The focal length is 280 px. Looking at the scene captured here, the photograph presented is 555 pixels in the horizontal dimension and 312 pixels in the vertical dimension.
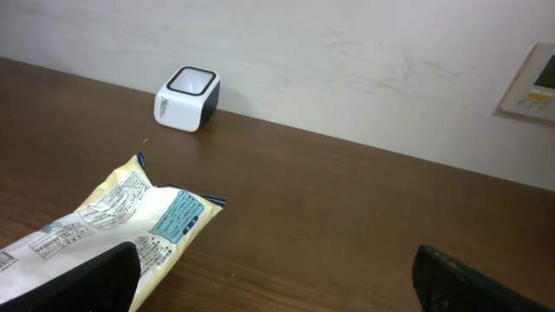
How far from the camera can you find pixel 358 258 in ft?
1.093

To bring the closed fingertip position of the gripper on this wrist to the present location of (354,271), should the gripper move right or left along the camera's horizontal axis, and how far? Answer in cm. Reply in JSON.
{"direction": "right", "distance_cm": 8.9}

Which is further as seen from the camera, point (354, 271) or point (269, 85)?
point (269, 85)

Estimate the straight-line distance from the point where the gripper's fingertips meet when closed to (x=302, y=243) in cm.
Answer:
25.6

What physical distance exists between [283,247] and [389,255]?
136mm

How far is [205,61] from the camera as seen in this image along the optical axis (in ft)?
2.003

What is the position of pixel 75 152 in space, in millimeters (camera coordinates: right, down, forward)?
(-293, -4, 410)

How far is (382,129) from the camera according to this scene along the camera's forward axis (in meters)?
0.611

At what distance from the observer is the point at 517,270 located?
0.366 metres

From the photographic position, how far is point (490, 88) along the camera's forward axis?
53.8cm

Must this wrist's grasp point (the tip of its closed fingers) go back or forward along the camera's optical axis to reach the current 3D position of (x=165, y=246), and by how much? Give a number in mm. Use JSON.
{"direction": "forward", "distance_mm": 164}

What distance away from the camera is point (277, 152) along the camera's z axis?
525 mm

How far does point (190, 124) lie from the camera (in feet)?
1.704

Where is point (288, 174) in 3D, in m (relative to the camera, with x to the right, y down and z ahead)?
(0.022, 0.033, 0.466)

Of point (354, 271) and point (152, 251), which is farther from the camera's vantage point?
point (354, 271)

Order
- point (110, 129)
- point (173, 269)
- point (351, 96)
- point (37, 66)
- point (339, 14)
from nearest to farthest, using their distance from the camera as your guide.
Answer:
point (173, 269) → point (110, 129) → point (339, 14) → point (351, 96) → point (37, 66)

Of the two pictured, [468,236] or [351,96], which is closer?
[468,236]

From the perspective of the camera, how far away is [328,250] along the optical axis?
0.336 m

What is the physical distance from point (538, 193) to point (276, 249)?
0.607 meters

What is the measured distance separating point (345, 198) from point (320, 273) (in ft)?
0.526

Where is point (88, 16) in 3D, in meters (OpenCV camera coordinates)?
(-0.408, -0.303, 0.611)

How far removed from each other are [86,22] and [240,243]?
24.57 inches

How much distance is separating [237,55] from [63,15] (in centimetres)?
40.3

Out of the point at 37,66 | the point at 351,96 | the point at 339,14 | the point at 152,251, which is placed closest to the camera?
the point at 152,251

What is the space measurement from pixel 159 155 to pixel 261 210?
0.631 feet

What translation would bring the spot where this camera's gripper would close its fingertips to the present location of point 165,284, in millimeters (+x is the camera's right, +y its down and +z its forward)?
(-102, 86, 166)

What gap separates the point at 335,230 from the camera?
370 millimetres
